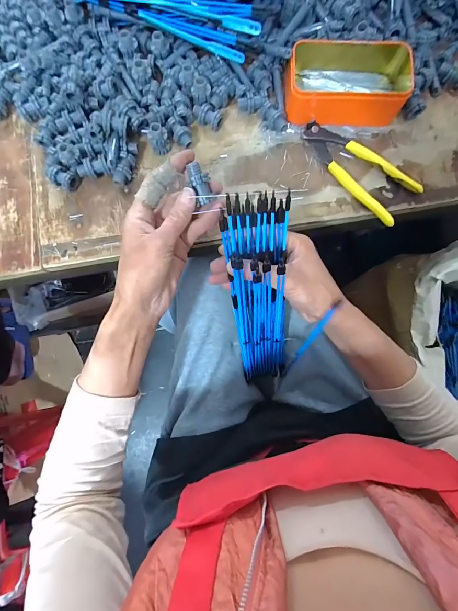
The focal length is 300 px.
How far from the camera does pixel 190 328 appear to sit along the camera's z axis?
42.6cm

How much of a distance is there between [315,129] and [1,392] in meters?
1.227

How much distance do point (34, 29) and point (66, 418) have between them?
491mm

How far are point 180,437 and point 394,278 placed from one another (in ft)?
1.470

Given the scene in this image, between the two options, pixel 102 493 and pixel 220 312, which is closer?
pixel 102 493

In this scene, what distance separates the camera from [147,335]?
299mm

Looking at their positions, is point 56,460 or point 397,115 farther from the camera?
point 397,115

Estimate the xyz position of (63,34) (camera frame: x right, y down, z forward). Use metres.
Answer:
(-0.216, -0.351, 0.385)

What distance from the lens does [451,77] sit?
1.235 ft

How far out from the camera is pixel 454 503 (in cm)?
19.4

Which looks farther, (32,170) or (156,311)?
(32,170)

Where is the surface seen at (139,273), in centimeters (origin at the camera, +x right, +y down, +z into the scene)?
(-8.0, -2.9, 26.5)

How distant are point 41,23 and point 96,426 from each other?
50.9 cm

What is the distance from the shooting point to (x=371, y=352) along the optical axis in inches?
12.46

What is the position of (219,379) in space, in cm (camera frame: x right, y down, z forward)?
(-1.4, 10.6, 42.4)

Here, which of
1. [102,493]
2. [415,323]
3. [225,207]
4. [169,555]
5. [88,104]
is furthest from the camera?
[415,323]

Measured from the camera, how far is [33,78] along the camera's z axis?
37.8 cm

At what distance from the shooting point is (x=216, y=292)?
416mm

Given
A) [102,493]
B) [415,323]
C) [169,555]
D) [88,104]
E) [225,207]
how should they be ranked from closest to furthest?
[169,555] → [225,207] → [102,493] → [88,104] → [415,323]

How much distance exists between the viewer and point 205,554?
0.677ft

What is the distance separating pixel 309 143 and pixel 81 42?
0.325m

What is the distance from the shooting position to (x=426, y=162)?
38.1 cm

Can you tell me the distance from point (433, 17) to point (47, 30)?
1.650 feet
